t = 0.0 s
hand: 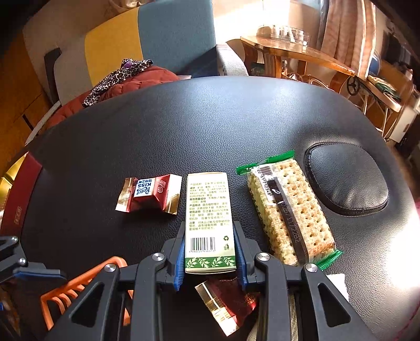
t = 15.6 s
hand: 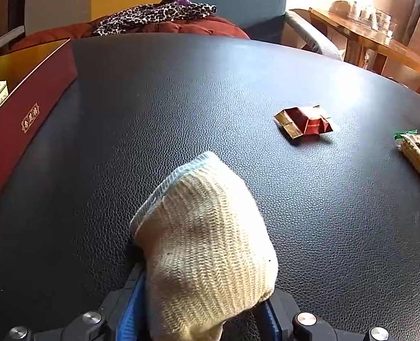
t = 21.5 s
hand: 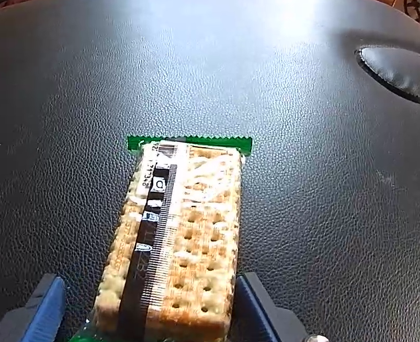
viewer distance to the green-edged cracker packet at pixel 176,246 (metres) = 0.117
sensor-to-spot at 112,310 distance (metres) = 0.097
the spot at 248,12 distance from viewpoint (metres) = 0.344
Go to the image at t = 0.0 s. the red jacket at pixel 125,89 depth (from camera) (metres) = 0.404
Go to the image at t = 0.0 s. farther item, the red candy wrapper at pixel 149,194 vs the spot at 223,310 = red candy wrapper at pixel 149,194
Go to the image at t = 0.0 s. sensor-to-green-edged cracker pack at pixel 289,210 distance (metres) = 0.112
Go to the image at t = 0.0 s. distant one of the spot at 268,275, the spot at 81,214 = spot at 81,214
